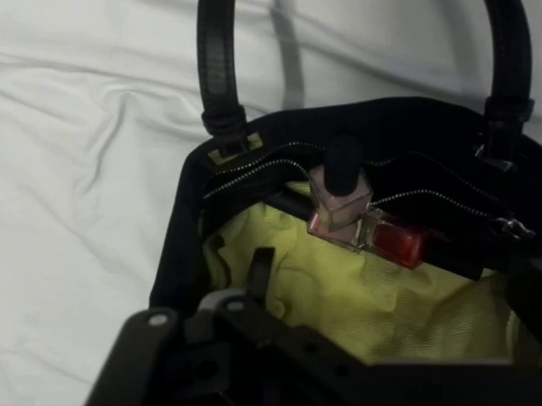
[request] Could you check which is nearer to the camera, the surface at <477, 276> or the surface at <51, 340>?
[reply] the surface at <477, 276>
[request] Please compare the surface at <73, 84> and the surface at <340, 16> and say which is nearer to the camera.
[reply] the surface at <340, 16>
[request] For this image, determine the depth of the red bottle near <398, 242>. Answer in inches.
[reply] 11 inches
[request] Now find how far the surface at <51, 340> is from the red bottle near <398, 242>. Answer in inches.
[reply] 15 inches
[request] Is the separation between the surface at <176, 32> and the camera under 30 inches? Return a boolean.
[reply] true
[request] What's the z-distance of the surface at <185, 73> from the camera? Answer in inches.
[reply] 13 inches
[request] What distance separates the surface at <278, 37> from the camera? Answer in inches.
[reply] 12 inches
